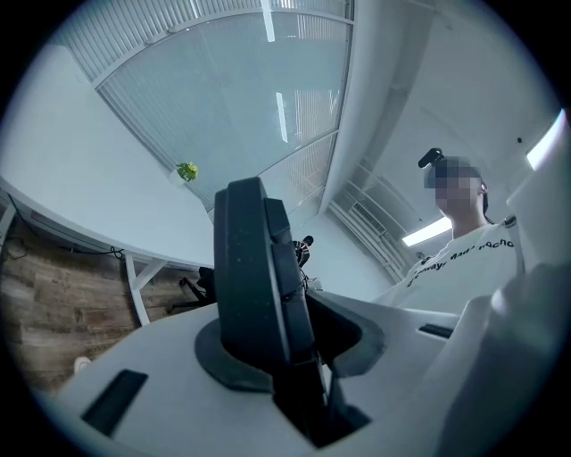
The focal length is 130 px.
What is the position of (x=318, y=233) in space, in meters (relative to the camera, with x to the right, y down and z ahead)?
(0.759, 0.171, 3.072)

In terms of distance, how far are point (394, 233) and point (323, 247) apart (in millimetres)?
1588

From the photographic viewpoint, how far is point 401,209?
1.970 metres

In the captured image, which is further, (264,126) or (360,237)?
(360,237)

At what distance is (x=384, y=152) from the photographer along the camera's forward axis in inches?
66.07

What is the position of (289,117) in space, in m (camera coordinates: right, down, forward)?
(0.029, -0.778, 0.809)

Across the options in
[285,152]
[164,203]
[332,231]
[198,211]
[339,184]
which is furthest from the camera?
[332,231]

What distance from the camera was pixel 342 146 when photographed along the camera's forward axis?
142.8 cm

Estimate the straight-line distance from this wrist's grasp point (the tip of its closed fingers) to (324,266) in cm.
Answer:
297.4

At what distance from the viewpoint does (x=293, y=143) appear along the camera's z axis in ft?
3.387

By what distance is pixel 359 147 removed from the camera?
1.669 metres

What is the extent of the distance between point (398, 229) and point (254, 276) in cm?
316.2

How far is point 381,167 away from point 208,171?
2.473m

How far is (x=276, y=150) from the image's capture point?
3.263 ft

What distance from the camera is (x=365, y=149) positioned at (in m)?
1.820

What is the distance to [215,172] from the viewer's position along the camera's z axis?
0.827 meters

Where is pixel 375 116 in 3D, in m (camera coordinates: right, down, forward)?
(1.153, -1.411, 1.250)

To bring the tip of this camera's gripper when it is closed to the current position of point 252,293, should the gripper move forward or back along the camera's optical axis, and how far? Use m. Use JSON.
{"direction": "back", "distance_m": 0.054}

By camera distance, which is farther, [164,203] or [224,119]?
[224,119]

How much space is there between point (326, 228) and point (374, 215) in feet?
3.640

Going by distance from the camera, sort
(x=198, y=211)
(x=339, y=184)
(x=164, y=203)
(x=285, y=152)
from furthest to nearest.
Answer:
1. (x=339, y=184)
2. (x=285, y=152)
3. (x=198, y=211)
4. (x=164, y=203)

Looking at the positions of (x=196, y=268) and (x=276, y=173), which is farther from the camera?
(x=196, y=268)

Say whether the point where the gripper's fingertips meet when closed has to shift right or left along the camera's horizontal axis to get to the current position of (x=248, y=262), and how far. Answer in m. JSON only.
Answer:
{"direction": "left", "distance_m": 0.025}

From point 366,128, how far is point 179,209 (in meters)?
2.139

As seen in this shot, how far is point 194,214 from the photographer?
672 mm

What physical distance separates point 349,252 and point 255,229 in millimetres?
3275

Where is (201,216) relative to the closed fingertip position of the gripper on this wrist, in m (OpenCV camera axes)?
(-0.529, -0.113, 0.644)
